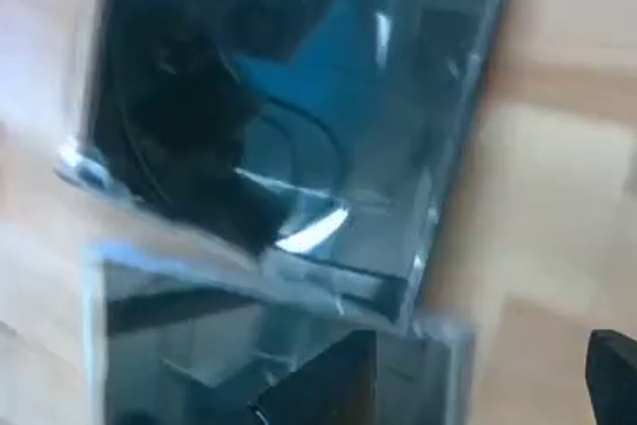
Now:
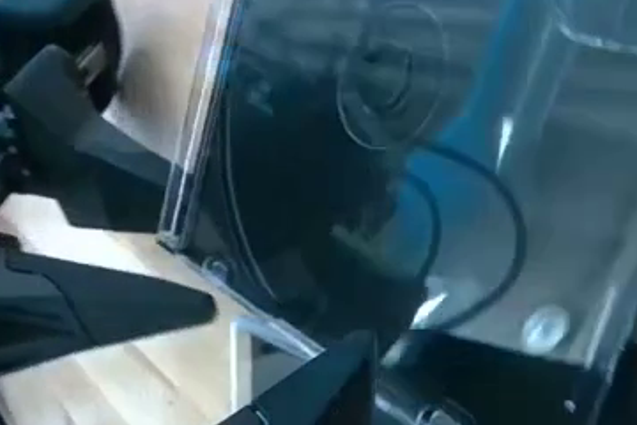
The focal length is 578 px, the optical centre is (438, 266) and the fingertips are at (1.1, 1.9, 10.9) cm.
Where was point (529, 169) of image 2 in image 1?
[377, 81]
